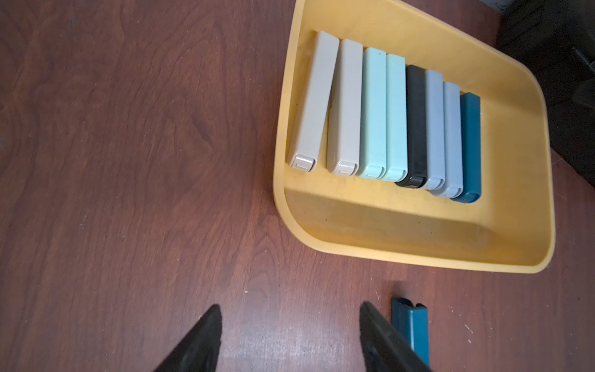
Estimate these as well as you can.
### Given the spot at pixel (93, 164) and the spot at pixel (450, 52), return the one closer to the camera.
spot at pixel (93, 164)

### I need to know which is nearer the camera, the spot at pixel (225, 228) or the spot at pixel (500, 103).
spot at pixel (225, 228)

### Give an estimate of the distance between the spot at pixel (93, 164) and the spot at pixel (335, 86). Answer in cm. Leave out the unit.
25.3

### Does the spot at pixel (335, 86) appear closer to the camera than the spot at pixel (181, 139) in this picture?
no

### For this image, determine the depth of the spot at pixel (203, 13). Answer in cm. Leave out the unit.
22.9

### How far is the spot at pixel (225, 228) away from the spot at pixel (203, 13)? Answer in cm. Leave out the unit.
22.1

